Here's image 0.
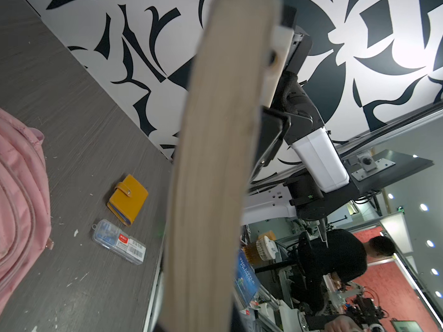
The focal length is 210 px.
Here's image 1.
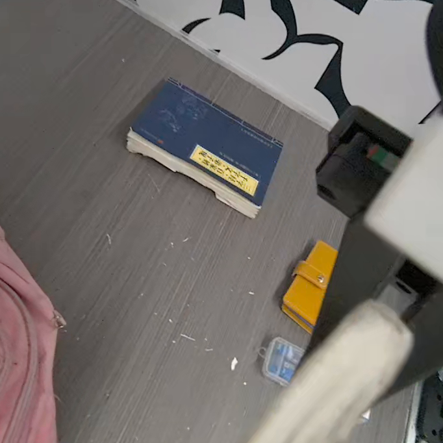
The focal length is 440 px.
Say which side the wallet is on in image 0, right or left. Left.
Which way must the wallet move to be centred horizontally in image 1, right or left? Left.
